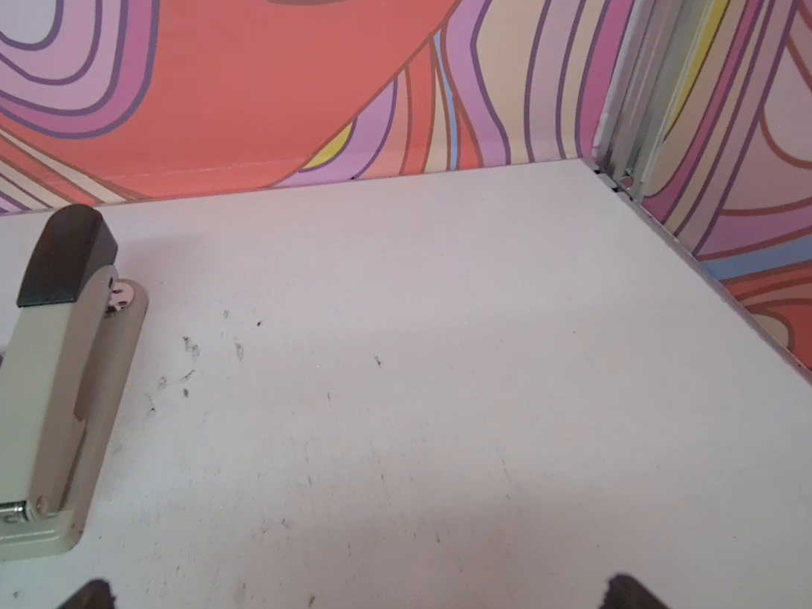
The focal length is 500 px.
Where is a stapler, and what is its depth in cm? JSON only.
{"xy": [33, 474], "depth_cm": 17.9}
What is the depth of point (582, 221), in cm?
34.7
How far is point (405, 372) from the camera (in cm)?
25.5
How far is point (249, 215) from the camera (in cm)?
36.4
